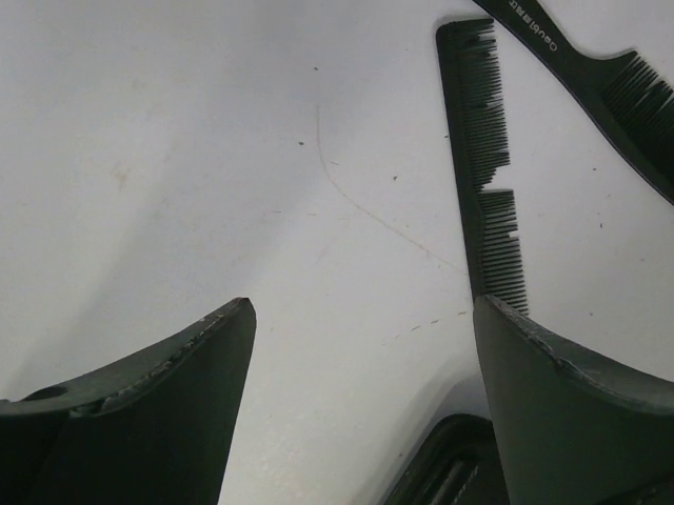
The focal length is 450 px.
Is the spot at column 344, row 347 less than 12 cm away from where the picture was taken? no
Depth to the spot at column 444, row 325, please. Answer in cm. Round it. about 25 cm
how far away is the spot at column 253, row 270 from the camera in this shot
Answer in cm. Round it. about 25 cm
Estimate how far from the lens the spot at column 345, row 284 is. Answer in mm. about 244 mm
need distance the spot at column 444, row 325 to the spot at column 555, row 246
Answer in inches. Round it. about 3 in
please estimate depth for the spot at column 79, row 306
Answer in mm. about 262 mm
